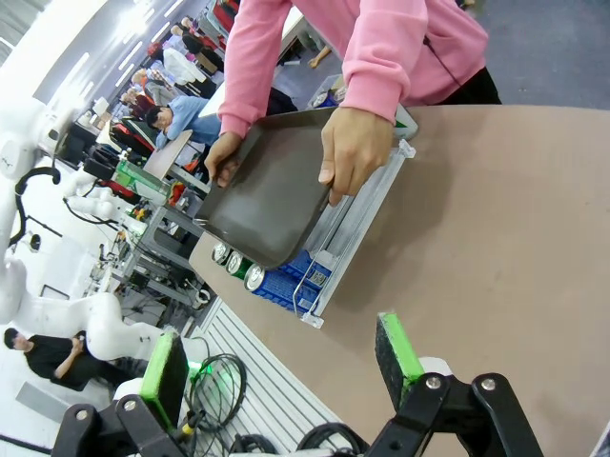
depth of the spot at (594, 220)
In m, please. 0.328 metres.
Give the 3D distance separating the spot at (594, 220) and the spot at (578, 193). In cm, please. 4.5 centimetres.
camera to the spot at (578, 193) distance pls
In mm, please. 354 millimetres.
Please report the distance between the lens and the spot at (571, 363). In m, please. 0.293 metres.
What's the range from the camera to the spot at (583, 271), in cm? 32.3 centimetres.
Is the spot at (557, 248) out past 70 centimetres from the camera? No.
